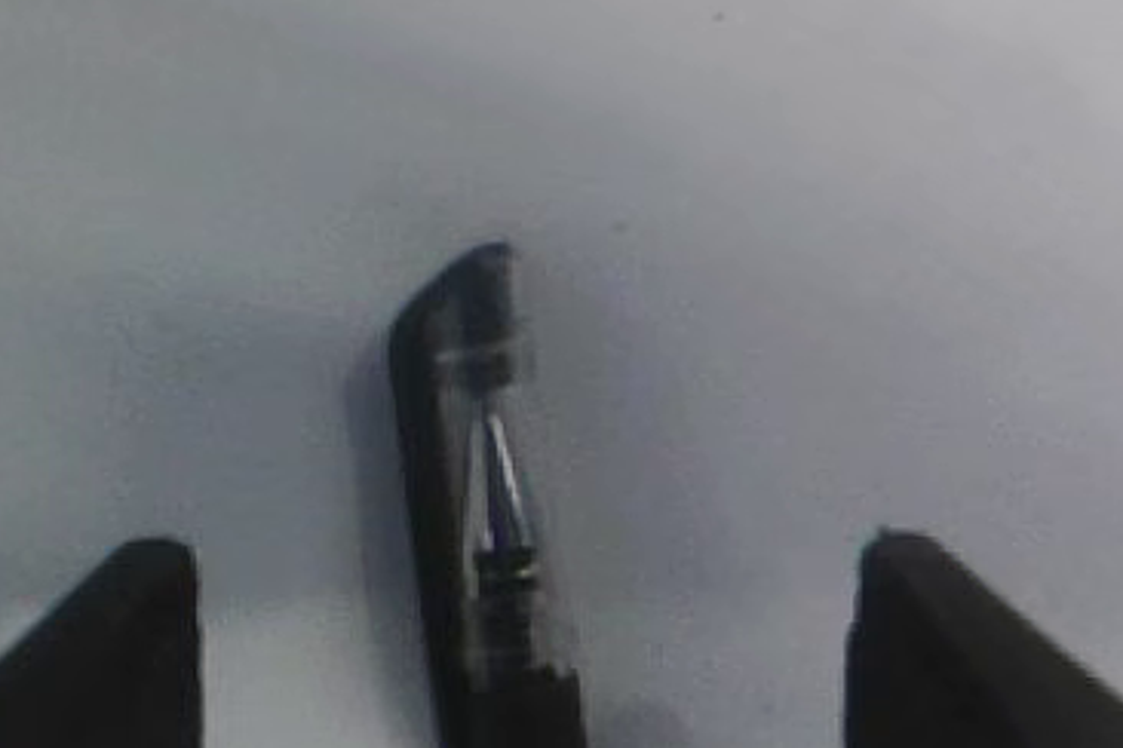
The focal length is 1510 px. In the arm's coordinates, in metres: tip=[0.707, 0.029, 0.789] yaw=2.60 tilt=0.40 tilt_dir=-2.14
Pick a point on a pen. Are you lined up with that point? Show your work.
Pen: pixel (458, 360)
Going straight down, the gripper lands at: (524, 620)
Error right in the picture ≈ -0.006 m
Error up in the picture ≈ 0.023 m
Picture right, in the arm's axes = (cos(yaw), sin(yaw)) = (cos(2.60), sin(2.60)) = (-0.857, 0.516)
Picture up, in the arm's axes = (-sin(yaw), cos(yaw)) = (-0.516, -0.857)
Move = error right · picture right + error up · picture up = -0.006 · (-0.857, 0.516) + 0.023 · (-0.516, -0.857) = (-0.007, -0.023) m
New position = tip + move = (0.707, 0.029) + (-0.007, -0.023) = (0.700, 0.006) m
Length of the move = √((-0.007)² + (-0.023)²) = 0.024 m
Lined up (within 0.02 m)? 0.024 ≥ 0.02, so no
